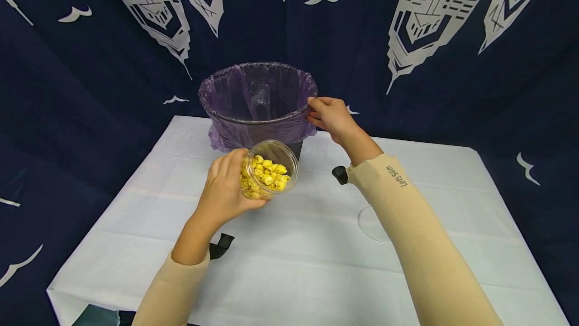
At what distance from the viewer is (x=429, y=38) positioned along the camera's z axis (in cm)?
44.4

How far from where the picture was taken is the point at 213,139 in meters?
0.507

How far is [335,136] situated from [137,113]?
55.1 cm

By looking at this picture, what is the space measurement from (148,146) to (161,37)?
332 millimetres

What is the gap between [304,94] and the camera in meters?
0.457

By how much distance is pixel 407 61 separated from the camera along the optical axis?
49.7 cm

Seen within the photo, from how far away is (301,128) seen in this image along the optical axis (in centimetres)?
45.1

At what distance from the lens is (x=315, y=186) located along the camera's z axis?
59.4 cm

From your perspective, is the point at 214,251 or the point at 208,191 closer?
the point at 208,191

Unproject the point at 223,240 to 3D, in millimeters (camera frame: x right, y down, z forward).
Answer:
(-108, 154, 389)

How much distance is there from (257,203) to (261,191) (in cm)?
3.3

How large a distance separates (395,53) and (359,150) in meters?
0.341

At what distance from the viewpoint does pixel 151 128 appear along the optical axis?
25.83 inches

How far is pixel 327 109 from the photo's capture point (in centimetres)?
36.1

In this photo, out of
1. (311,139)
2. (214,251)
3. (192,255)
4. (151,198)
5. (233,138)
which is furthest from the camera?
(311,139)

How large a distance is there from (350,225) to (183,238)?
14.69 inches

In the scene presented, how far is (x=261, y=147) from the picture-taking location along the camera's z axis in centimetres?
42.0

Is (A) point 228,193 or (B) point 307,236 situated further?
(B) point 307,236

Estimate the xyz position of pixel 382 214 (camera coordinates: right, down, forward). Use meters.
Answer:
(0.136, 0.077, 0.297)

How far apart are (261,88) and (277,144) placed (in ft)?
0.834

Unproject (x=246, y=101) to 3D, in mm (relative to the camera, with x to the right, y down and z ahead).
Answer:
(-94, -176, 551)

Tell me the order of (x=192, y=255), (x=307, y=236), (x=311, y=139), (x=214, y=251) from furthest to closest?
1. (x=311, y=139)
2. (x=307, y=236)
3. (x=214, y=251)
4. (x=192, y=255)

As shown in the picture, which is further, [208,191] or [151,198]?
[151,198]
